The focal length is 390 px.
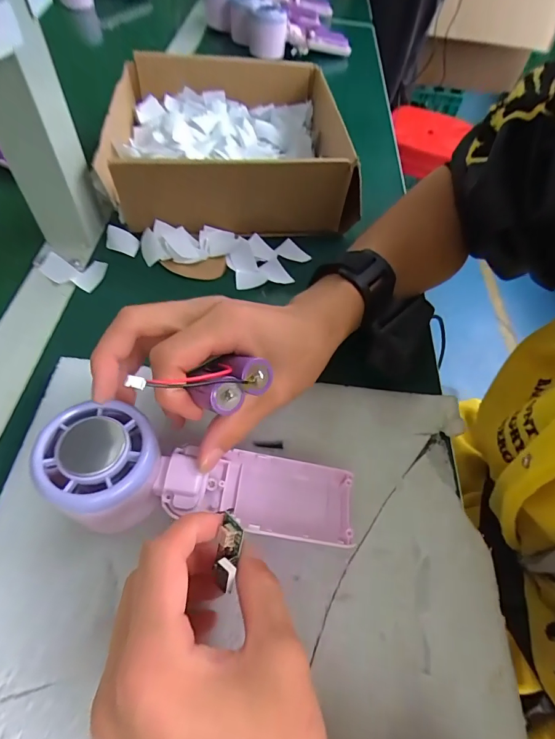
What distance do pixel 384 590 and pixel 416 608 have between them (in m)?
0.018

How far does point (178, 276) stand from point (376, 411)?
20.1 cm

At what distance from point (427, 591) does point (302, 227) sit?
307mm

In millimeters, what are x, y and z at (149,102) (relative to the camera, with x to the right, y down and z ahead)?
(-134, -279, 406)

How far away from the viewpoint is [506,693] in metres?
0.191

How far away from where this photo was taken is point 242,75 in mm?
427

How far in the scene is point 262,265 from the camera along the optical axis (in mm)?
348

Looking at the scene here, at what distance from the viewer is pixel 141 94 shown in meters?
0.421

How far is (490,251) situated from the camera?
0.986 ft

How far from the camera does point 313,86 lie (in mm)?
412

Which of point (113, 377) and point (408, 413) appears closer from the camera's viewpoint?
point (113, 377)

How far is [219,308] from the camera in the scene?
0.646ft

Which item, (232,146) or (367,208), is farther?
(367,208)

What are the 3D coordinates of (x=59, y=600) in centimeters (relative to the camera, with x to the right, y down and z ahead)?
(-11.0, 11.7, 19.6)

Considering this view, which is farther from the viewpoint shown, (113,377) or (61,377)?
(61,377)

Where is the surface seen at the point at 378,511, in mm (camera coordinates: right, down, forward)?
(61, 86, 237)

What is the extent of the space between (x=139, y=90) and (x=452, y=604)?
0.533 m

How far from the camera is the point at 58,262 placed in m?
0.327

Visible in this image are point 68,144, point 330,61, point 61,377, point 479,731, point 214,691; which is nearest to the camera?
point 214,691

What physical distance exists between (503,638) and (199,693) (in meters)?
0.168

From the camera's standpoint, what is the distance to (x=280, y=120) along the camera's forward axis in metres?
0.438

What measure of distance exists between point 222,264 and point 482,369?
1082mm

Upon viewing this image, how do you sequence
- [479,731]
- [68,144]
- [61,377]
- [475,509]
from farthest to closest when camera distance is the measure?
[475,509], [68,144], [61,377], [479,731]
